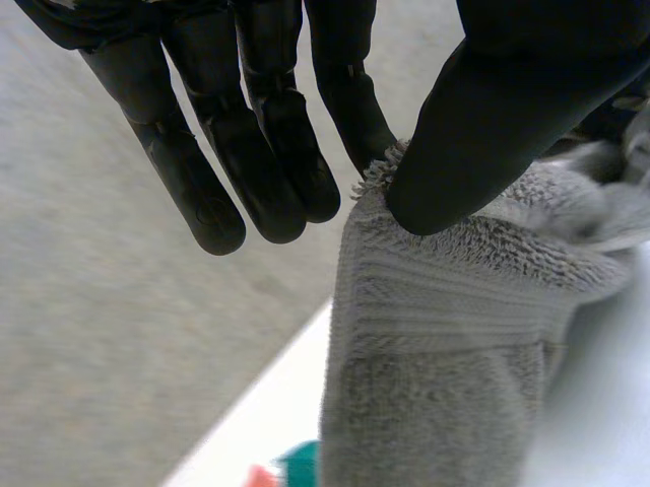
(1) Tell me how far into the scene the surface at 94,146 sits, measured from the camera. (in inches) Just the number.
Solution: 23.5
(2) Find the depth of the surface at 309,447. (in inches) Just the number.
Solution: 15.2
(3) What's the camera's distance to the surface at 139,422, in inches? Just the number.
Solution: 23.3
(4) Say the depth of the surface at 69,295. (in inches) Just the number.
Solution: 22.3
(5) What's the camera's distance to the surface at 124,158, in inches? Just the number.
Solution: 24.2
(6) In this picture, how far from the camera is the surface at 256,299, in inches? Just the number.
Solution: 27.3
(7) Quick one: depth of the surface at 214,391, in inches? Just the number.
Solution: 25.5
